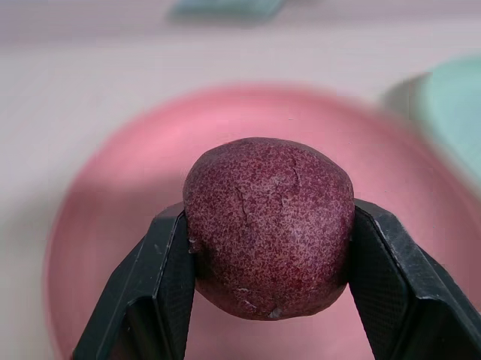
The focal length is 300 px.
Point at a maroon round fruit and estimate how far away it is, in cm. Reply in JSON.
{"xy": [269, 202], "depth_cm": 7.8}
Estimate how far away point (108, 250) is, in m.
0.138
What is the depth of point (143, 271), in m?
0.065
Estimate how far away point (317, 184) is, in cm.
8.3
